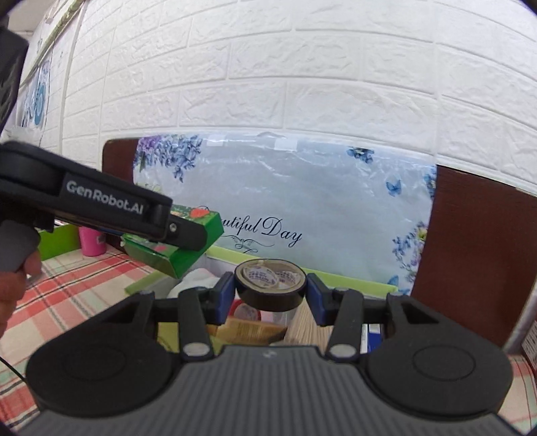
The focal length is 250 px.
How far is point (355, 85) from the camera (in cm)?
27.0
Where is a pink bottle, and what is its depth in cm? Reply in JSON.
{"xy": [92, 239], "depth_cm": 45.8}
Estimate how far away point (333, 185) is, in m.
0.29
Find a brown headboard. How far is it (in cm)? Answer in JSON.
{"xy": [478, 267], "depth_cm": 22.7}
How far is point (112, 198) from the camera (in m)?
0.10
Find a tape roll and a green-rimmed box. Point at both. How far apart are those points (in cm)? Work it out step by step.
Tape roll: at (271, 285), depth ≈ 12.2 cm
Green-rimmed box: at (172, 261), depth ≈ 15.6 cm
Gap across the image ≈ 6.6 cm
Depth gap = 15.6 - 12.2 = 3.4 cm
Distance = √(gap across the image² + depth gap²) = √(6.6² + 3.4²) = 7.4 cm
